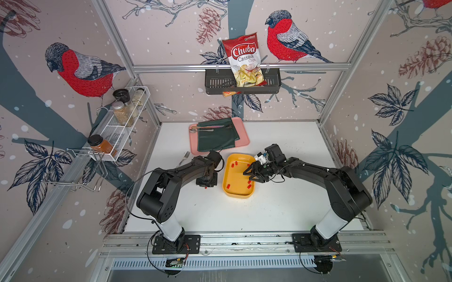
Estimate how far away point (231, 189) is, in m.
0.91
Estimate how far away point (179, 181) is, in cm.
48.5
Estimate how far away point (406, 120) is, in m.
0.67
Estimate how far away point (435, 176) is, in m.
0.58
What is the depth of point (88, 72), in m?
0.70
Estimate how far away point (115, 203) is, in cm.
82.9
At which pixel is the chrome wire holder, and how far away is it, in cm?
(42, 181), 52.2 cm
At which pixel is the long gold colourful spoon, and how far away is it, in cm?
(193, 127), 119.2 cm
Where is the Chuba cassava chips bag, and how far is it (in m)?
(243, 51), 0.828 m
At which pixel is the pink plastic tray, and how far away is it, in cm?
(239, 123), 121.6 cm
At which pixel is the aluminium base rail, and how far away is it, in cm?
(373, 243), 75.6 cm
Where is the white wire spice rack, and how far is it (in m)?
(127, 107), 0.771 m
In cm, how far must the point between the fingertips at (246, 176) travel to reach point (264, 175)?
10.8
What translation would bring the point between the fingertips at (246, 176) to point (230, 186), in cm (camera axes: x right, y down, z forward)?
-8.2, 6.7, 5.0
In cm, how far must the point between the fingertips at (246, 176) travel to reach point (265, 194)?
14.2
